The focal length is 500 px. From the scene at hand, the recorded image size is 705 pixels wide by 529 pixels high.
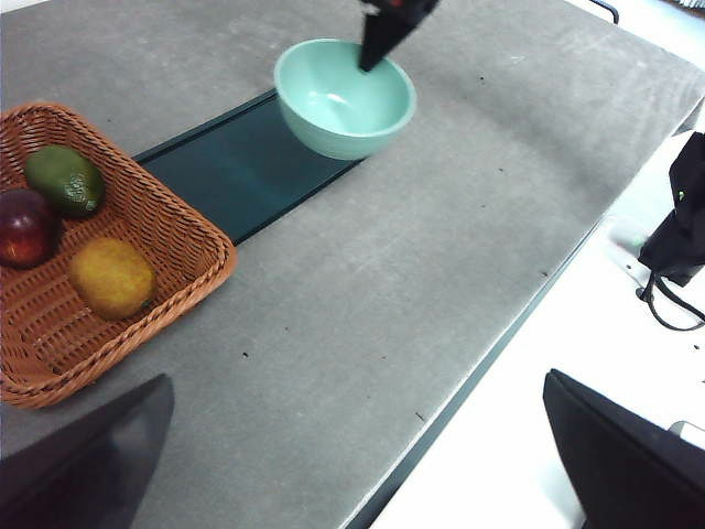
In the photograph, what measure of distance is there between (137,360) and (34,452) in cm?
36.0

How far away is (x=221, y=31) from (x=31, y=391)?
0.583 metres

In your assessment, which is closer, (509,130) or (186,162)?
(186,162)

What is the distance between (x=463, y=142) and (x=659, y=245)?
0.257m

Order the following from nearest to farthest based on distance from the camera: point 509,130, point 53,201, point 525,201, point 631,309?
point 53,201 < point 631,309 < point 525,201 < point 509,130

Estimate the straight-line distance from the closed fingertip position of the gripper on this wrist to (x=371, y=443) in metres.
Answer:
0.301

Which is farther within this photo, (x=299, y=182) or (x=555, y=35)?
(x=555, y=35)

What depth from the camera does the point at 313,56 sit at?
52.4 cm

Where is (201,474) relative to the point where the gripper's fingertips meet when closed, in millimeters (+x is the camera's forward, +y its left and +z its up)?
(249, 119, -126)

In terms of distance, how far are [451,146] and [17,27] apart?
607mm

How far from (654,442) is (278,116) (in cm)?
60.3

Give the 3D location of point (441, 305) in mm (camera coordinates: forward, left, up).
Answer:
(490, -79, -40)

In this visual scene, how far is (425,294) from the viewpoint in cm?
49.5

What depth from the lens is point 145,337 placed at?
37.3 centimetres

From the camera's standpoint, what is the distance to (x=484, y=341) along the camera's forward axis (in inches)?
18.60

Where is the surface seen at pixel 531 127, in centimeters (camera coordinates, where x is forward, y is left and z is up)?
(68.8, -23.4, 18.9)

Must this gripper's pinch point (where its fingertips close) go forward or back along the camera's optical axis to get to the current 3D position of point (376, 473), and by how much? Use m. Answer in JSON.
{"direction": "forward", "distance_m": 0.266}

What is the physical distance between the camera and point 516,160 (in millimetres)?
641

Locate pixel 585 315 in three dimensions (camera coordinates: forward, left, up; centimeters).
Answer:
(50.5, -22.6, -5.1)

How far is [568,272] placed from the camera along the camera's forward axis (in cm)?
53.6

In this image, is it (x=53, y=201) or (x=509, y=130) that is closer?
(x=53, y=201)

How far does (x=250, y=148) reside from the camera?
0.586 m

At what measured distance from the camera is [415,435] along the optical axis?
0.411 m

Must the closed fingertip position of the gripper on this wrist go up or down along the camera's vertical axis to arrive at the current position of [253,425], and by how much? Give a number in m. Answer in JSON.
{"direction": "down", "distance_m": 0.098}

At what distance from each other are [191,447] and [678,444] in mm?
365

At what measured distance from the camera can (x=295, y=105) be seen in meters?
0.523

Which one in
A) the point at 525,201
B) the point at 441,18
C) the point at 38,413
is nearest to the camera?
the point at 38,413
